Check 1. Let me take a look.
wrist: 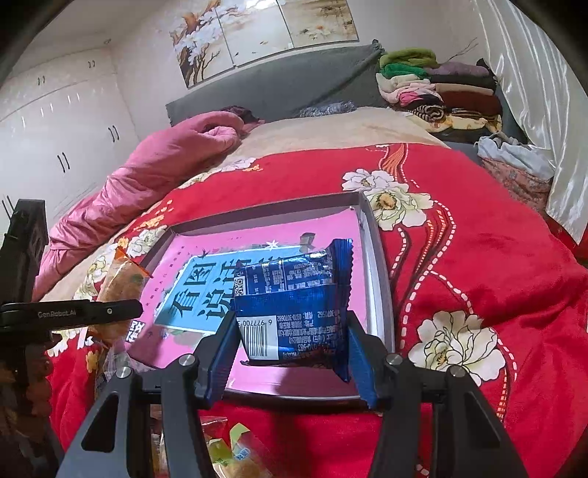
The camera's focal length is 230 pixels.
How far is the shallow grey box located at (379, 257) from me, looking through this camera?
177 millimetres
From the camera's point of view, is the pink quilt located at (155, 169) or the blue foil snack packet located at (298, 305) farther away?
The pink quilt
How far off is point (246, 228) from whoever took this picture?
309 millimetres
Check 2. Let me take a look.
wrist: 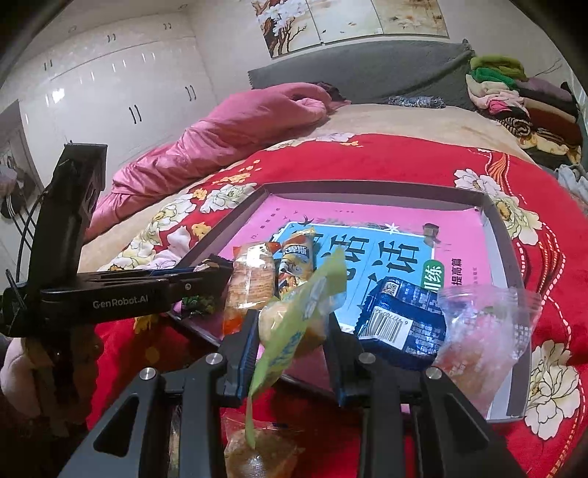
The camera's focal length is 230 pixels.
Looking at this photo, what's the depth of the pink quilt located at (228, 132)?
646 millimetres
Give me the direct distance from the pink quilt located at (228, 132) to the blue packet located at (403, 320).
749 millimetres
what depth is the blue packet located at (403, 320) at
115 millimetres
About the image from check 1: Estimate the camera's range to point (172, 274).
277 millimetres
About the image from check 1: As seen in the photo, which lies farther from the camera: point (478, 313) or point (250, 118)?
Point (250, 118)
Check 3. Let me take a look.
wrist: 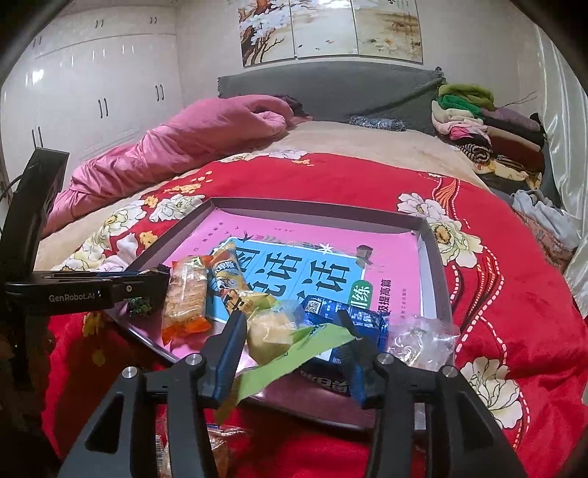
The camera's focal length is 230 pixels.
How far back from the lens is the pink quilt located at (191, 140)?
627 millimetres
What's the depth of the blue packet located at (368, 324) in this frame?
139 millimetres
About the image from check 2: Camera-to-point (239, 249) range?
208 millimetres
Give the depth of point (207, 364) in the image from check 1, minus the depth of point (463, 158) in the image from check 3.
-907 millimetres
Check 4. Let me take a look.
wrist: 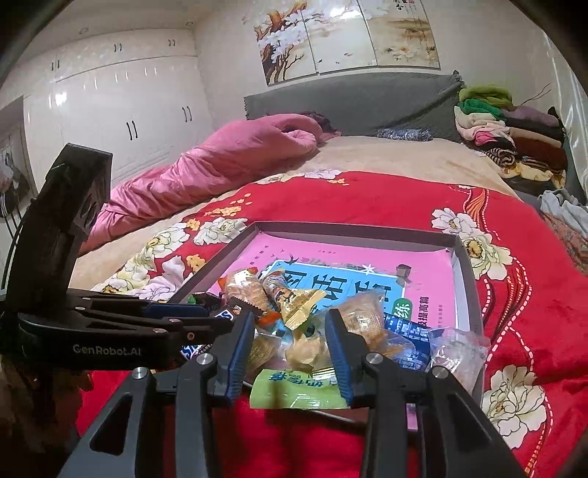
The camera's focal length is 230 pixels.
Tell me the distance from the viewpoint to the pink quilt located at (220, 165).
711 millimetres
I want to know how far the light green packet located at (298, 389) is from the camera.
125 millimetres
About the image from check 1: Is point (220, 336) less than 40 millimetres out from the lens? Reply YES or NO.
NO
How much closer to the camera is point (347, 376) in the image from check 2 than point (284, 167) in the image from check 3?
414 millimetres
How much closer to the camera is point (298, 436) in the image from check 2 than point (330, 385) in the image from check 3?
27 millimetres
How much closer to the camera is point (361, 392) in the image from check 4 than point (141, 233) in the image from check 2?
327 millimetres
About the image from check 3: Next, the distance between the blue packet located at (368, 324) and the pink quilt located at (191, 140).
758 millimetres
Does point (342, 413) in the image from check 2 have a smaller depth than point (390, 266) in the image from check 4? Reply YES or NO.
YES
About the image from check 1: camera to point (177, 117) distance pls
1799 millimetres
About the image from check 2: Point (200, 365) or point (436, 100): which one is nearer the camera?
Point (200, 365)
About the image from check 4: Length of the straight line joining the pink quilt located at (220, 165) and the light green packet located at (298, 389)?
754 millimetres
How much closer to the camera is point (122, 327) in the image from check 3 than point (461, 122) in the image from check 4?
943 millimetres
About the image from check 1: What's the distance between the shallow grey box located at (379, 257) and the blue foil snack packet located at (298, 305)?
107 millimetres
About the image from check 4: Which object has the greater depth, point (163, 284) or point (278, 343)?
Point (163, 284)
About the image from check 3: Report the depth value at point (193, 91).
1987 millimetres
